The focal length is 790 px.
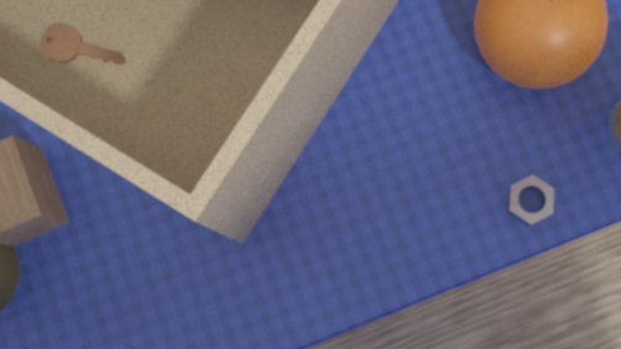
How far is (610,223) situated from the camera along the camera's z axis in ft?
1.520

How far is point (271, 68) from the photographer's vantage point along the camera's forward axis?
496mm

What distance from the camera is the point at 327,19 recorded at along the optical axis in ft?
1.229

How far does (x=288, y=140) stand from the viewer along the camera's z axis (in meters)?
0.440

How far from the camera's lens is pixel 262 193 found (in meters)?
0.455

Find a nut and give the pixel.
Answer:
(540, 191)

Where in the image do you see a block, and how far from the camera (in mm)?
[11,192], 457 mm

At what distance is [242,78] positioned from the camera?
49.6cm

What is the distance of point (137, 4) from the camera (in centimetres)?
51.1

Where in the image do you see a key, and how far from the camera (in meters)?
[73, 47], 0.507 meters

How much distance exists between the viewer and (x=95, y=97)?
0.503 m
